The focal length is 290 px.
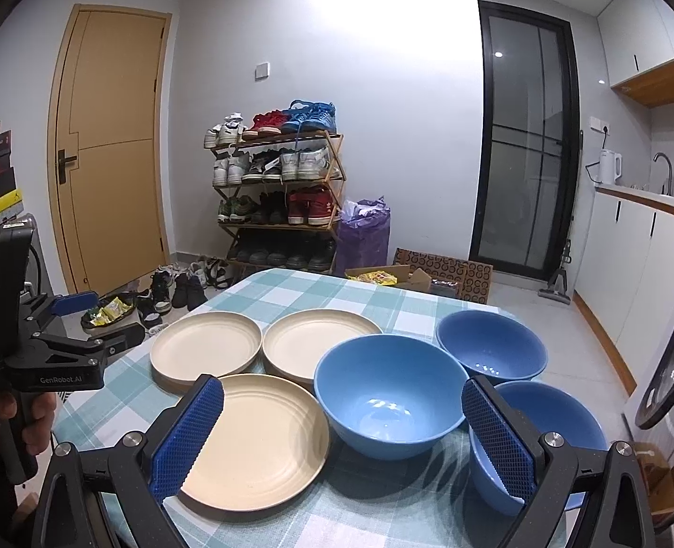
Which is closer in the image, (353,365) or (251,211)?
(353,365)

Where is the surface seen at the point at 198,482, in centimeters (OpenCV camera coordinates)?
(-14.5, 21.0, 21.5)

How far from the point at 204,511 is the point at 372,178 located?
1411 mm

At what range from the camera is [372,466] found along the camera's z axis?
0.851ft

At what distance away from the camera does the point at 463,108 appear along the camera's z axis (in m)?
1.085

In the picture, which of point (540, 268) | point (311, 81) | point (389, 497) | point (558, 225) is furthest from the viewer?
point (540, 268)

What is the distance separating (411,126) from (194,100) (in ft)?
4.971

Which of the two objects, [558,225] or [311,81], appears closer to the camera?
[311,81]

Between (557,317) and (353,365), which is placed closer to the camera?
(353,365)

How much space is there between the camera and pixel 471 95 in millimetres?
1044

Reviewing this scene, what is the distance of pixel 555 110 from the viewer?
131.8 cm

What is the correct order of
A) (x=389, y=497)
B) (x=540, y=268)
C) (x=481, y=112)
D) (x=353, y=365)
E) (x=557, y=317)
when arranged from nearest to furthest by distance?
(x=389, y=497) → (x=353, y=365) → (x=481, y=112) → (x=557, y=317) → (x=540, y=268)

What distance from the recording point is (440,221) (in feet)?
4.330

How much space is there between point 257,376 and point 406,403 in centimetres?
19.6

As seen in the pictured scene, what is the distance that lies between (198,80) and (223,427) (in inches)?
85.78

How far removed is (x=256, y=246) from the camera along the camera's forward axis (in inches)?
60.55

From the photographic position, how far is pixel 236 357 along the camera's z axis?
426 mm

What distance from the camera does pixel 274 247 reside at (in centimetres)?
150.0

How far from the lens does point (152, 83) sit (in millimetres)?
1503

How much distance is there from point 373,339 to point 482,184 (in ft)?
5.919

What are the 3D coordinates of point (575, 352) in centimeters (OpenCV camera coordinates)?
(123.9, 37.7, 108.3)

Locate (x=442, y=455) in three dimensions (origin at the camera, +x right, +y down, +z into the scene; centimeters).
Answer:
(11.9, 20.3, 26.7)

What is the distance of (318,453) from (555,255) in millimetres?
2110
